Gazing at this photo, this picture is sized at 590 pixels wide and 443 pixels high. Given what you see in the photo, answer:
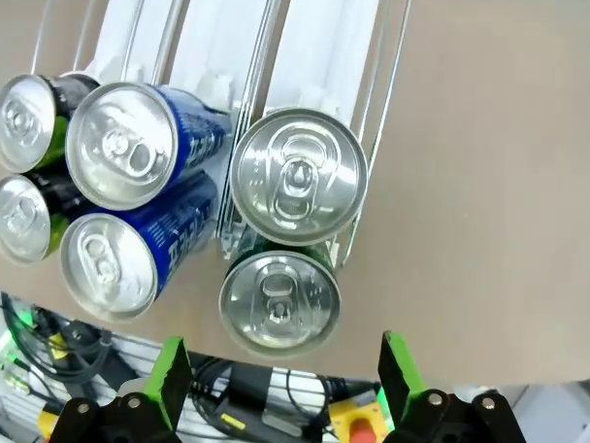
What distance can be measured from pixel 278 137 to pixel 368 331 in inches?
9.35

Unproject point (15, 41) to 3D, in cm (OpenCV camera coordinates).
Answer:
(-26.8, -17.6, 23.0)

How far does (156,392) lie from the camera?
9.6cm

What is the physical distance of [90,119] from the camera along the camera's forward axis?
0.122 m

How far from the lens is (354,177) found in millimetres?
132

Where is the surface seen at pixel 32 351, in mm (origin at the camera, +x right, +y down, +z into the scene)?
(-450, 219, 459)

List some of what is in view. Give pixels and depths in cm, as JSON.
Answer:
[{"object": "Pocari Sweat can", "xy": [112, 263], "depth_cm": 13.9}]

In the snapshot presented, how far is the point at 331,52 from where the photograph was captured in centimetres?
24.0

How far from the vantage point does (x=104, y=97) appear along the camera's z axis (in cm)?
12.2

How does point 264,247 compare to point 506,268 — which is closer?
point 264,247

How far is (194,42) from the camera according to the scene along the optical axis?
0.236 meters

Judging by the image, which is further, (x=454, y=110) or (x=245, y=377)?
(x=245, y=377)

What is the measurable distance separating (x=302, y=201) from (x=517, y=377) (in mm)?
385

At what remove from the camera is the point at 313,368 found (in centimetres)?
32.1

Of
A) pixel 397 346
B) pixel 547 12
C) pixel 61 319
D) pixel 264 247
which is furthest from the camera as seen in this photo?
pixel 61 319

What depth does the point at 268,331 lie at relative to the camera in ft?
0.483

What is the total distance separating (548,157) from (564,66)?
0.094 m

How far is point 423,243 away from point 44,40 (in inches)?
15.24
